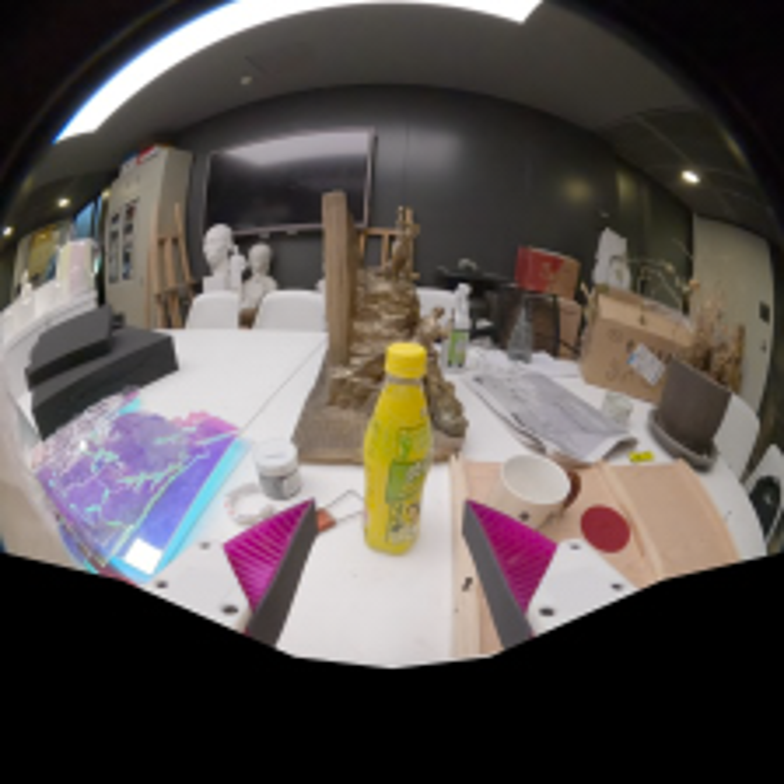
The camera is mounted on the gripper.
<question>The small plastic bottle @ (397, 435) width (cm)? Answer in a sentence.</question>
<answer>A grasp on the small plastic bottle @ (397, 435) requires a jaw opening of about 5.2 cm.</answer>
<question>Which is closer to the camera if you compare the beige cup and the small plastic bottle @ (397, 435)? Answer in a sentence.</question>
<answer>Of the beige cup and the small plastic bottle @ (397, 435), the one in front from the camera's view is the small plastic bottle.</answer>
